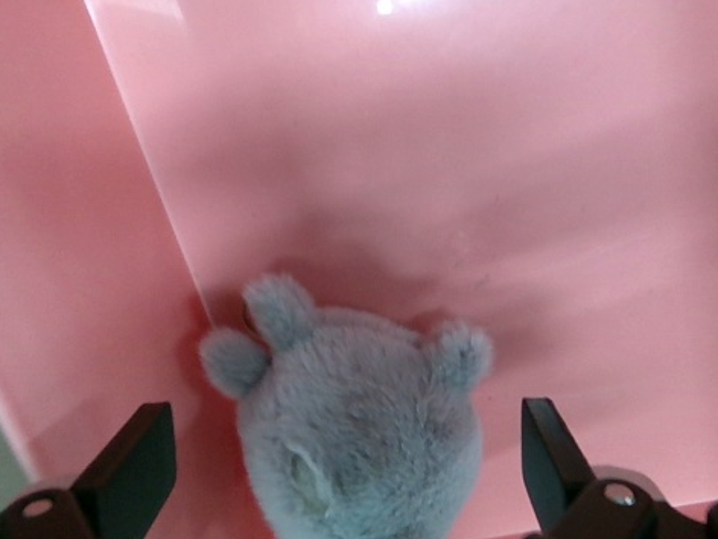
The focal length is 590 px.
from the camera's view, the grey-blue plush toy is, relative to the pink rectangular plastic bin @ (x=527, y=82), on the left.
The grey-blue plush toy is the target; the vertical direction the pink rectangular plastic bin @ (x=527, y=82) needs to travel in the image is down.
